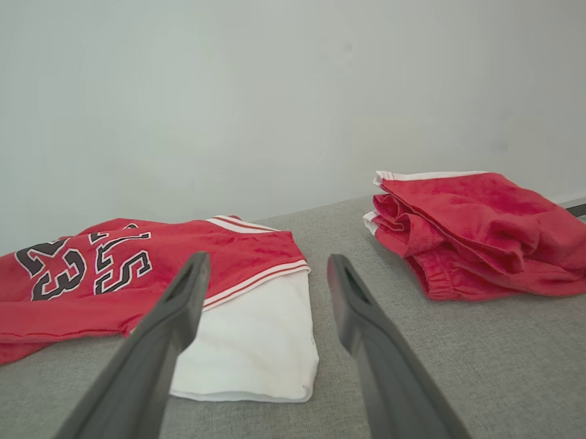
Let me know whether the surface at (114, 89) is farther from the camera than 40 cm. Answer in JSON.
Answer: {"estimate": true}
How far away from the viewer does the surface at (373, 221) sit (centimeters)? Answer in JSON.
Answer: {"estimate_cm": 29.7}
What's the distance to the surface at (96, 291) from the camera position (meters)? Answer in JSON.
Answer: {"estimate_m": 0.286}
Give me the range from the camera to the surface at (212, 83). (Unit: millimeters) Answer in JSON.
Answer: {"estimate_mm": 587}
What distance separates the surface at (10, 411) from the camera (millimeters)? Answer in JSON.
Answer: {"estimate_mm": 208}
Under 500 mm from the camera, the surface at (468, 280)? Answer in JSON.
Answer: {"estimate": true}
